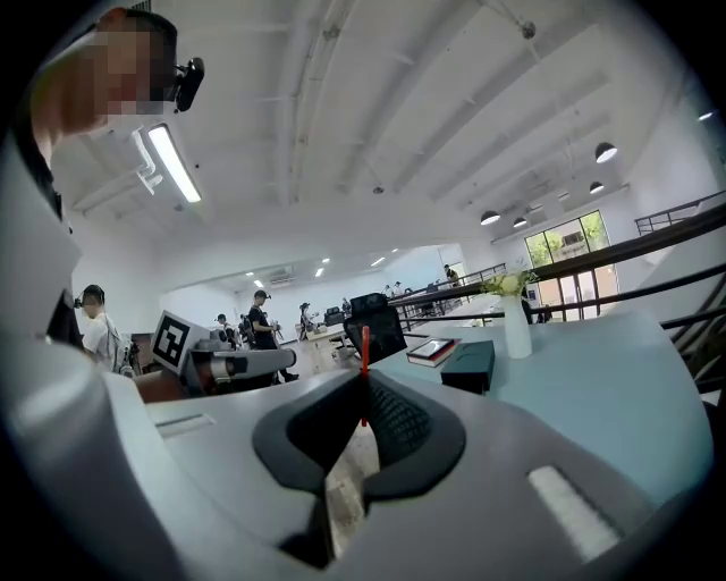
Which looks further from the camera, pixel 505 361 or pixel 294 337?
pixel 294 337

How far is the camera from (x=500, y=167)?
127.03 inches

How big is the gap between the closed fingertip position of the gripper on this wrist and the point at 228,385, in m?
0.206

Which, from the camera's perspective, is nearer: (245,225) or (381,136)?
(381,136)

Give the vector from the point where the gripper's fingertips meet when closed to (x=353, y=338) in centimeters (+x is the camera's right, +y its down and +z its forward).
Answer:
(-9.8, 35.3, 118.9)

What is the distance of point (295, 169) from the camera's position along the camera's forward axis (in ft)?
7.734

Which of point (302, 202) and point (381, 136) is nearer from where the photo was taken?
point (381, 136)

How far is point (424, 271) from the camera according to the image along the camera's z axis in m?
5.661

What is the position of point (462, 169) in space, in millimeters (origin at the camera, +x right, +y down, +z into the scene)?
(2470, -3034, 3591)

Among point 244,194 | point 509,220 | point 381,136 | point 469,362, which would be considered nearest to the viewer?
point 469,362

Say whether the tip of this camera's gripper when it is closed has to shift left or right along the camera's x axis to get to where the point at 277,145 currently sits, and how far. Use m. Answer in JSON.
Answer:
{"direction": "left", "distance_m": 1.251}

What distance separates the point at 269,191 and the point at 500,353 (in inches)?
152.85

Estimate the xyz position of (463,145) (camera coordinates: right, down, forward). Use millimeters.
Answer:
(2087, -3049, 2786)

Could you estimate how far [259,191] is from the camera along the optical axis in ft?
8.696

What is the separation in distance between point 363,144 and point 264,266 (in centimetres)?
281.4

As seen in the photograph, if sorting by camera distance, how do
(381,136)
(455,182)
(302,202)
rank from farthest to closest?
(455,182) → (302,202) → (381,136)

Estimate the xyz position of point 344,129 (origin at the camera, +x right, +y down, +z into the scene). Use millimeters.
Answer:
(-354, -2454, 2114)

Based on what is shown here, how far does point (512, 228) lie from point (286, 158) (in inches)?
277.94

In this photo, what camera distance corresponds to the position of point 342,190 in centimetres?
361.4

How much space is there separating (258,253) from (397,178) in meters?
3.569

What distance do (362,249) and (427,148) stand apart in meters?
2.610

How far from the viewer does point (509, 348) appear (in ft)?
1.705

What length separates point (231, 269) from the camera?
8.501 ft

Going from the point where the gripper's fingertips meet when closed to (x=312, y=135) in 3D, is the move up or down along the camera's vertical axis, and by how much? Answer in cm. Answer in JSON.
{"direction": "up", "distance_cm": 214.3}

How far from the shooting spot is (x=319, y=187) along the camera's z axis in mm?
3272

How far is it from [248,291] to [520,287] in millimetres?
5969

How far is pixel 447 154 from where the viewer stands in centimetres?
307.1
